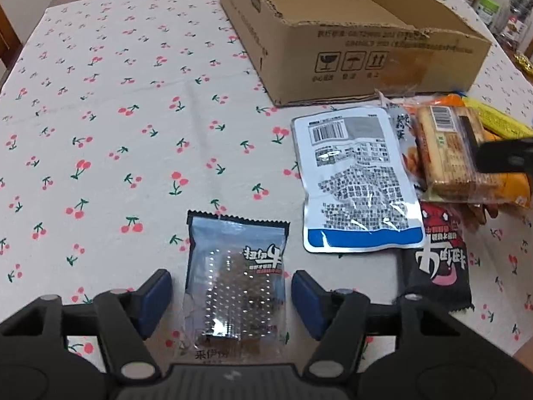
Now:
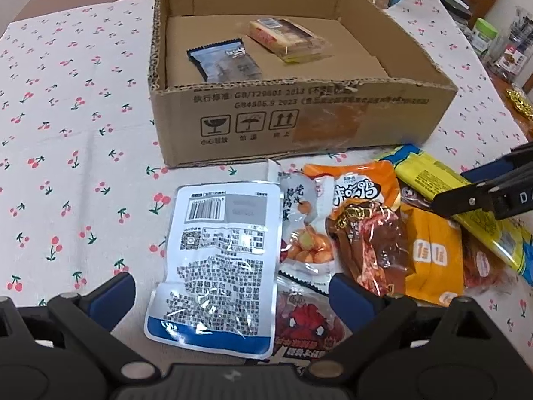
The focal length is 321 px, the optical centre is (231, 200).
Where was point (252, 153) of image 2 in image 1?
[348, 93]
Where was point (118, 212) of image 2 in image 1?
[241, 144]
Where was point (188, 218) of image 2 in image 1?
[314, 140]
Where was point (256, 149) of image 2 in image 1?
[352, 89]
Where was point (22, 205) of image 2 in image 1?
[124, 148]
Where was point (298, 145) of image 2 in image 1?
[382, 86]
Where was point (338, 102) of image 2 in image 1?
[415, 47]
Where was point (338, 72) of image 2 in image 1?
hidden
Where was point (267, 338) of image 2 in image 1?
[418, 228]
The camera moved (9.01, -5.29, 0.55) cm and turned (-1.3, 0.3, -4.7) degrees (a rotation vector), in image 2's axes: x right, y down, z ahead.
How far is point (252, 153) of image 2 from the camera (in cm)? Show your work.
Same point in image 1: (348, 93)
Lens distortion: too large to triangulate
Estimated depth ~ 24.3 cm
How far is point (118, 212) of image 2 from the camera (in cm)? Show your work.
Same point in image 1: (241, 144)
Lens distortion: small
Without the rotation = (241, 144) rotated by (1.3, -0.3, 4.7) degrees = (244, 137)
Parallax in x = 244 - 118 = 126 px
Pixels from centre = 244 - 231 = 13 px
Depth = (focal length * move right - pixels from centre * move ahead) / parallax = (321 * 9.01 - 13 * 0.55) / 126 = (2892.21 - 7.15) / 126 = 2885.06 / 126 = 22.9 cm
